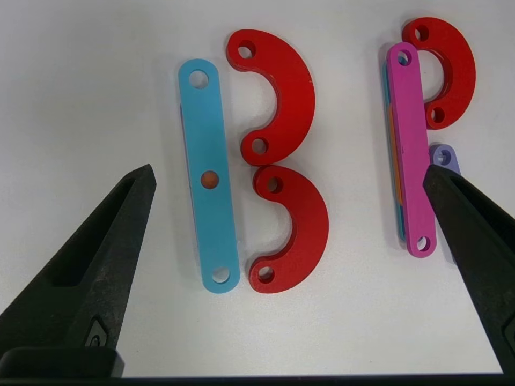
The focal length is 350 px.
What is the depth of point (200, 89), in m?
0.18
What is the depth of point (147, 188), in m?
0.12
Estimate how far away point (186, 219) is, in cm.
18.6
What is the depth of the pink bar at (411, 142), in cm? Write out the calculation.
True size ~ 13.0 cm
Endpoints: (401, 43), (424, 256)
Size in the image = sqrt((424 - 401)**2 + (256 - 43)**2) = 214 px
Distance from the camera = focal length * true size / size in the image = 350 * 13.0 / 214 = 21.3 cm
